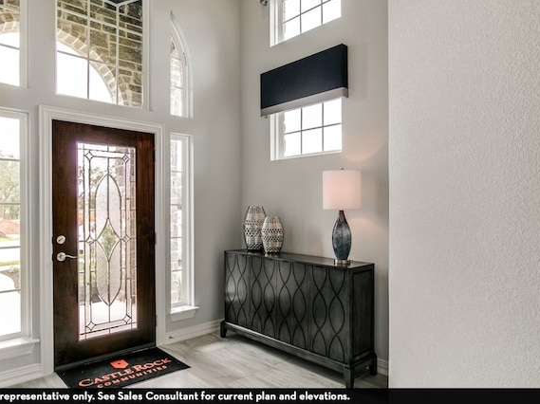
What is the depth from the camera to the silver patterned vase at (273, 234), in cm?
352.9
